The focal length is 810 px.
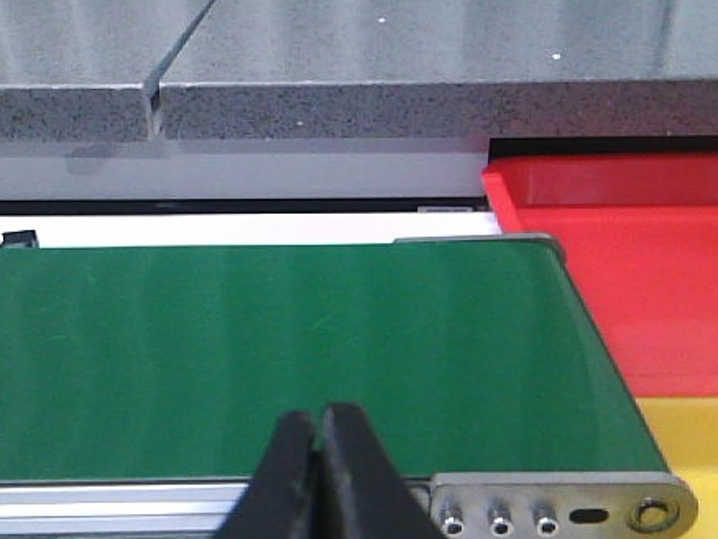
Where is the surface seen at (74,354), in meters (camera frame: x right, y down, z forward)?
(-0.110, 0.033, 0.308)

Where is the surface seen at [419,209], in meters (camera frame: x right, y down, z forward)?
(0.043, -0.042, 0.572)

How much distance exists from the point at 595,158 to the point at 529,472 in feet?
1.124

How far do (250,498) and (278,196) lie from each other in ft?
1.619

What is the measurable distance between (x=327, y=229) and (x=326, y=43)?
0.150 meters

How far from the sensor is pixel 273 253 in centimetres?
37.6

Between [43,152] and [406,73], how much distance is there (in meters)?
0.253

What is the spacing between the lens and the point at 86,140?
0.524m

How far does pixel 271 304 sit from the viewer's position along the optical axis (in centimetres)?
33.9

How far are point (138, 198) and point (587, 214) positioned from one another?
313 mm

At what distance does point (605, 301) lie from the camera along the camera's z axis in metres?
0.465

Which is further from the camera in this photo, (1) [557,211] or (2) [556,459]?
(1) [557,211]

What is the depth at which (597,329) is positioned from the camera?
0.328m

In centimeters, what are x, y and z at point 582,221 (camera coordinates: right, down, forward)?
(14.9, -3.3, 55.1)

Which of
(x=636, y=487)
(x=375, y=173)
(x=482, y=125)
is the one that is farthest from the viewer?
(x=375, y=173)

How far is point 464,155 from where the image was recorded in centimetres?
55.5

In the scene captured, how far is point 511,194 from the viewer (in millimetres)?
560

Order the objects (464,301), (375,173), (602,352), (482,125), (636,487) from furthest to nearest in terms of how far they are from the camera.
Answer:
(375,173) > (482,125) > (464,301) > (602,352) > (636,487)

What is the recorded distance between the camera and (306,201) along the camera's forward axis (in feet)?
1.886

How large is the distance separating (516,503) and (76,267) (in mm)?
221

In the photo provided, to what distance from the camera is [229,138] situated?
0.530 metres

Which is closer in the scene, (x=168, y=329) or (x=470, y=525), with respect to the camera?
(x=470, y=525)

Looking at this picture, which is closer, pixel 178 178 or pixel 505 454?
pixel 505 454
